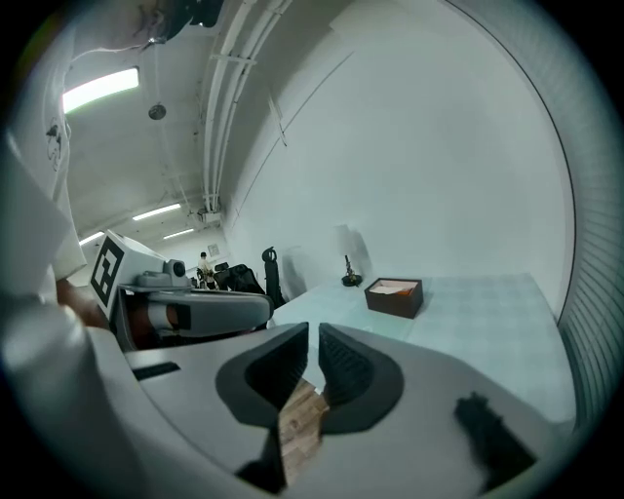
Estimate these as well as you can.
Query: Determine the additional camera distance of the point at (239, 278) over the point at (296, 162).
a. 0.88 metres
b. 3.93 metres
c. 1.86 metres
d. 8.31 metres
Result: a
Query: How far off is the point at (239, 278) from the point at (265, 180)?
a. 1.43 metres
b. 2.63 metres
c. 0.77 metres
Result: a
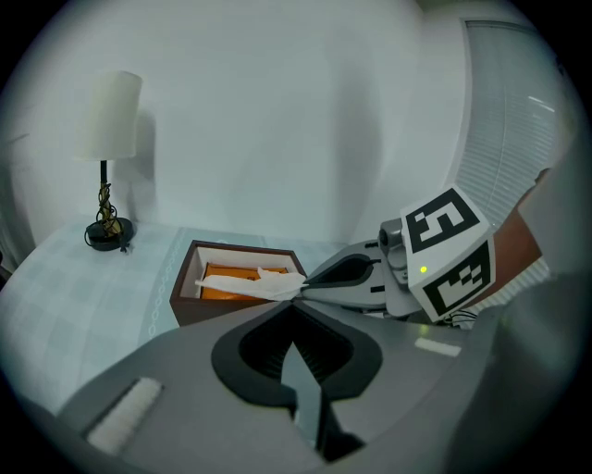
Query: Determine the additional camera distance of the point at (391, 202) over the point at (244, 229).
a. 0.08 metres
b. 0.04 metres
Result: a
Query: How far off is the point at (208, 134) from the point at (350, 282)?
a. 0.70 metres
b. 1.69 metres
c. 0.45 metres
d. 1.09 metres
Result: c
